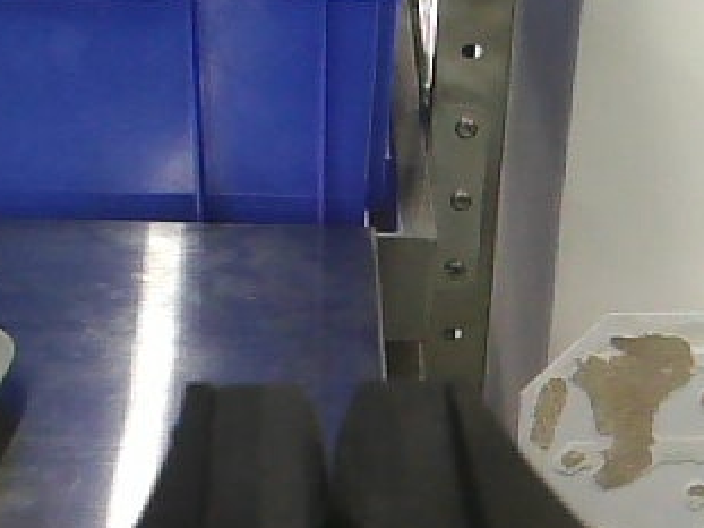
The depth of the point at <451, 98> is 68.4cm.
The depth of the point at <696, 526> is 87.1cm.
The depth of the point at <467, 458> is 9.9cm.
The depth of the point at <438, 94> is 68.4cm.
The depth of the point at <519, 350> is 88.8cm.
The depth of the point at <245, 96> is 55.1cm.
